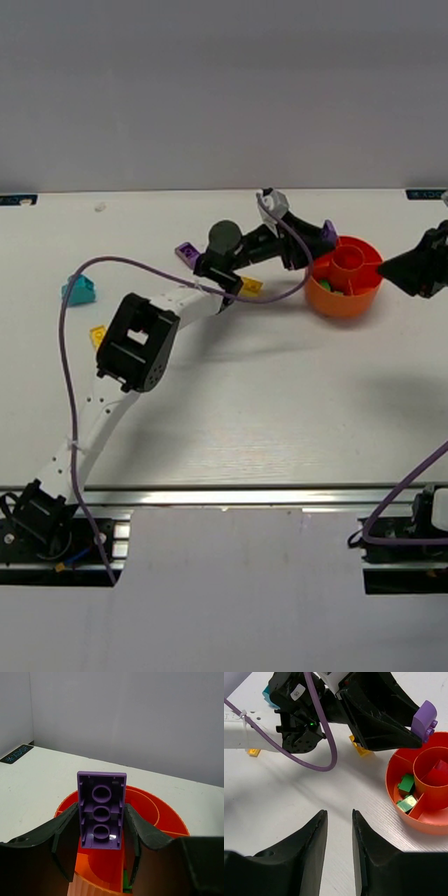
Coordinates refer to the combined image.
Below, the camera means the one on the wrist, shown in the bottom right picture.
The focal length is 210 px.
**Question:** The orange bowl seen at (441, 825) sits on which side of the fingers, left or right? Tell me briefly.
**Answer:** Right, that's it.

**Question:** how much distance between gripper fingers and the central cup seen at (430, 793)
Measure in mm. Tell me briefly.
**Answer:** I'd put it at 185 millimeters.

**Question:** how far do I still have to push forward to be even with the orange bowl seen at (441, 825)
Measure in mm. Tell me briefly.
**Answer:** About 62 millimeters, forward only.

